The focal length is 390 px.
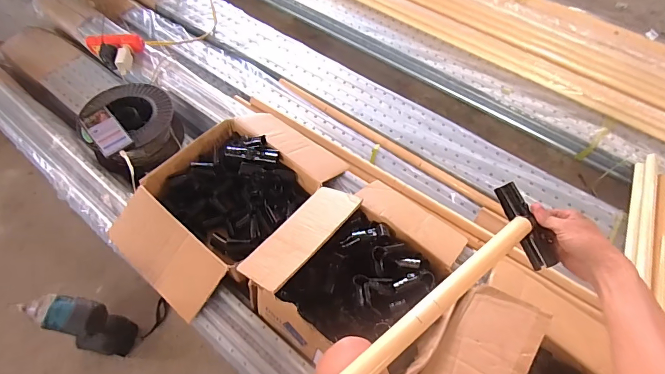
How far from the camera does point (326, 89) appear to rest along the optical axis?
1.24 metres

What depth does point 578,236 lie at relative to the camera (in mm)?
497

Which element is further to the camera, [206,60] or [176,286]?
[206,60]

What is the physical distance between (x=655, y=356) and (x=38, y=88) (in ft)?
5.32

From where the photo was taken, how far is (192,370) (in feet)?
2.82

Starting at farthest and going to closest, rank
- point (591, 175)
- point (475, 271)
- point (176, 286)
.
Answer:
point (591, 175) → point (176, 286) → point (475, 271)

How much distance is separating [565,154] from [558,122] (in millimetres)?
102

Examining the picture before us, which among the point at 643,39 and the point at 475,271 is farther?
the point at 643,39

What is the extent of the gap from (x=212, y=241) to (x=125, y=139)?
35.5cm

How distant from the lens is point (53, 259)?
1026 millimetres

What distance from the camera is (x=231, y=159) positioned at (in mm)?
936

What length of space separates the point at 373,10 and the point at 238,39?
1.686 ft

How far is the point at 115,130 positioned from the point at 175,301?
19.37 inches

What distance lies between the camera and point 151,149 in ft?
3.42

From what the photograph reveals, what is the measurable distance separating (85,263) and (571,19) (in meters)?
1.90

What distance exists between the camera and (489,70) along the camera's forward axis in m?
1.30

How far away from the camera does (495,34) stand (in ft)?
4.45

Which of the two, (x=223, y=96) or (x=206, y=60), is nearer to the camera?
(x=223, y=96)

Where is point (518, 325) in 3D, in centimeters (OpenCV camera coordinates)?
(33.8, 25.1, 70.2)

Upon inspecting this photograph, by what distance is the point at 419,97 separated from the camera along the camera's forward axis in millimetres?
1368

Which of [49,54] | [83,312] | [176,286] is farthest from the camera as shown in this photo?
[49,54]

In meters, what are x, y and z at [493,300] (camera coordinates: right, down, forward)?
(0.312, 0.220, 0.749)

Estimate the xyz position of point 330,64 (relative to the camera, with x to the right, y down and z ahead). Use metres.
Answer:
(-0.008, -0.415, 1.307)
